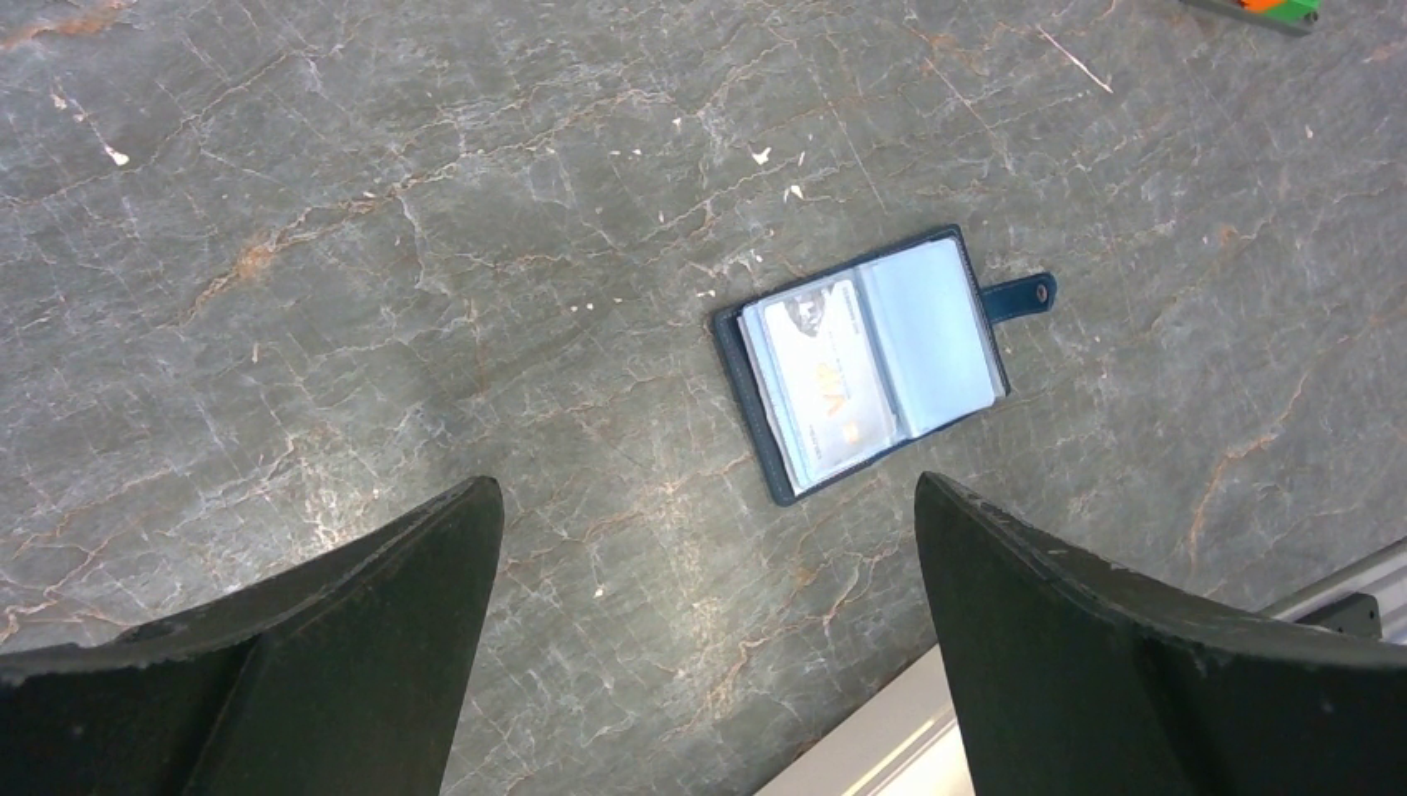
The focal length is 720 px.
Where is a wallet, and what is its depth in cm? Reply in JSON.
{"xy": [861, 355], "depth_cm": 37.0}
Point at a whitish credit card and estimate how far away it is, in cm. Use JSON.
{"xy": [813, 322], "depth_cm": 35.8}
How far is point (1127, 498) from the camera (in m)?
0.454
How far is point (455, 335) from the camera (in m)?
0.309
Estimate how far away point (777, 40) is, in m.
0.365
